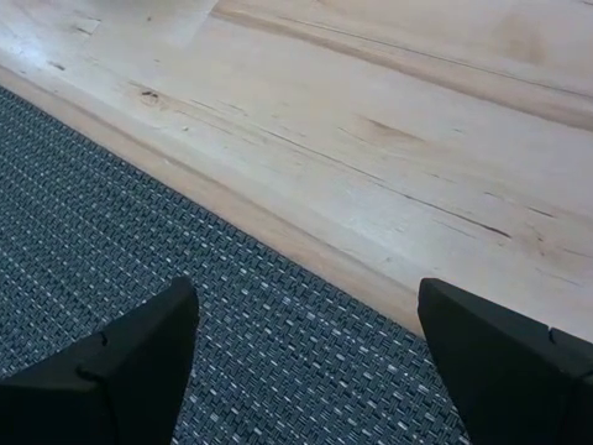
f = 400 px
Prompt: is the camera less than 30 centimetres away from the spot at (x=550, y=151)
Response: yes

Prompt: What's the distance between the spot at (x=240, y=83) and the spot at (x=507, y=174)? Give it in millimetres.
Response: 117

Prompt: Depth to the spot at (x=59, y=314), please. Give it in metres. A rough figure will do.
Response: 0.17

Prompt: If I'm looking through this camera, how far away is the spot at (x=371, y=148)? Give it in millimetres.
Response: 157

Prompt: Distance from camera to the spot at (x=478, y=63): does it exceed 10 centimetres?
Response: yes

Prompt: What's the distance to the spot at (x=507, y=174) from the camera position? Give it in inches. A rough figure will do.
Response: 6

